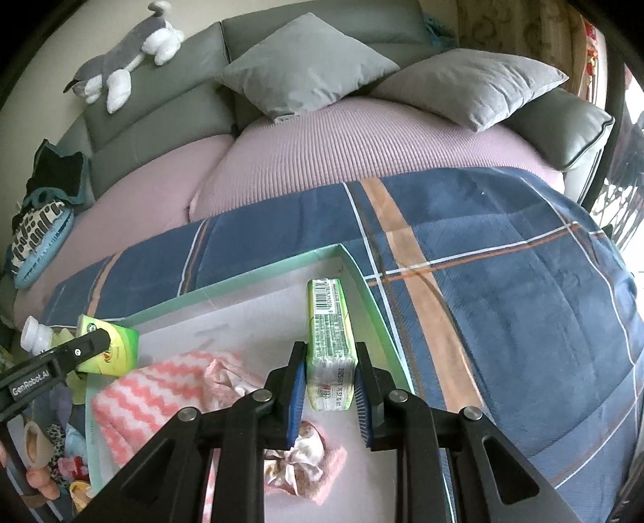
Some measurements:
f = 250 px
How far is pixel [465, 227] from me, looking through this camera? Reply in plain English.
Pixel [465, 227] lies at roughly 21.3 cm from the camera.
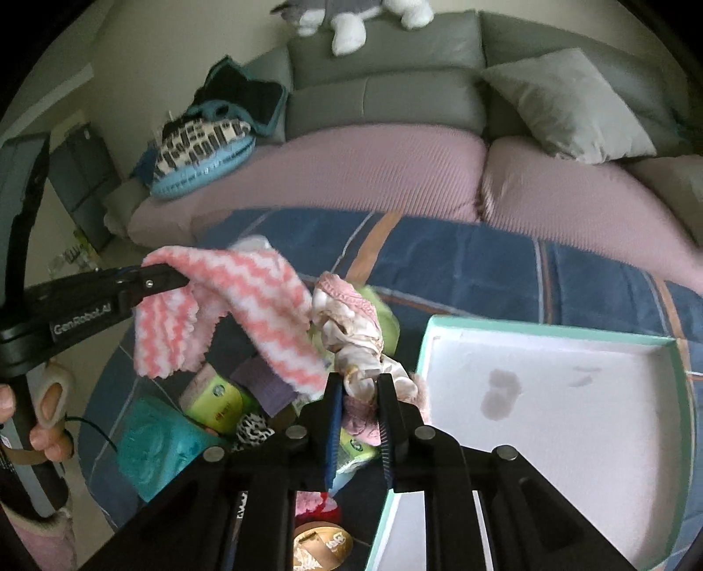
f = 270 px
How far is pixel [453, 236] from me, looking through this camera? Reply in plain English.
Pixel [453, 236] lies at roughly 30.8 cm from the camera.
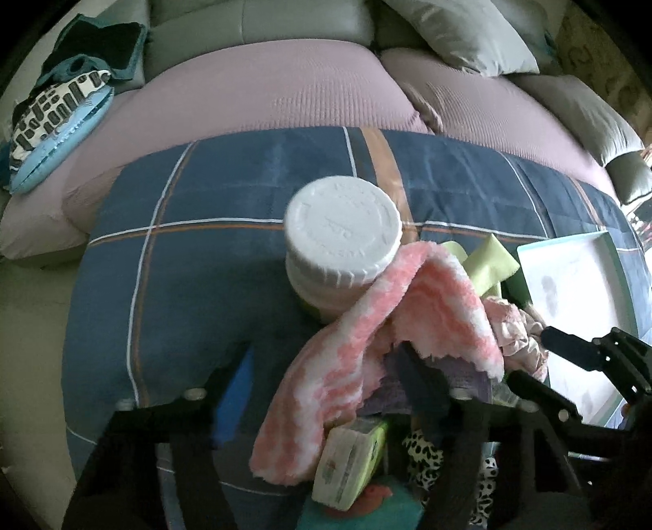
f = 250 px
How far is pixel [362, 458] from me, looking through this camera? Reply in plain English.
Pixel [362, 458] lies at roughly 9.5 cm from the camera.
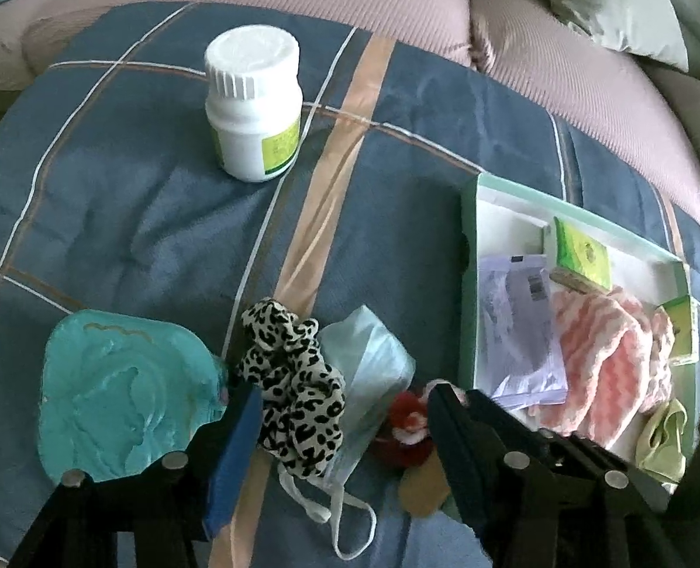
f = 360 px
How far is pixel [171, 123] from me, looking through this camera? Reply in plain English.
Pixel [171, 123] lies at roughly 22.8 cm from the camera.
